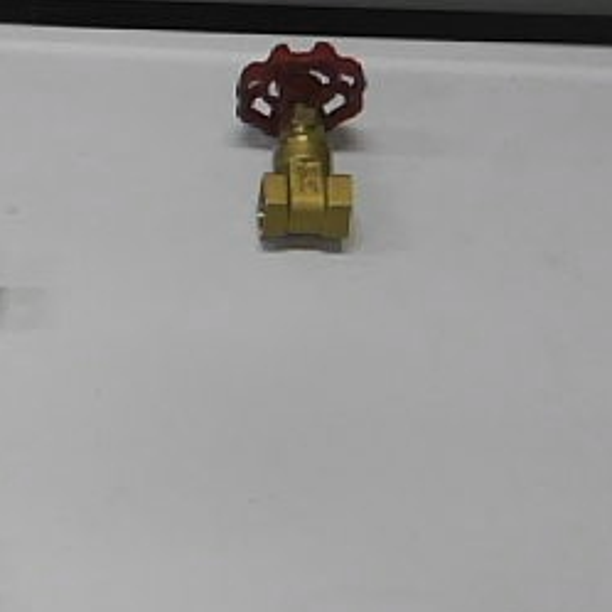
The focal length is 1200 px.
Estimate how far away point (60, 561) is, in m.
0.392
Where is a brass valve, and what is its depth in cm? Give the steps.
Location: (301, 94)
Endpoints: (302, 52), (302, 234)
Size in the image = 234 − 52 = 182 px
Real size ≈ 7.3 cm
Depth = focal length × real size / size in the image = 1200 × 7.3 / 182 = 48.1 cm
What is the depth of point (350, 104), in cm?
49.3
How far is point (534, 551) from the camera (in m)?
0.399
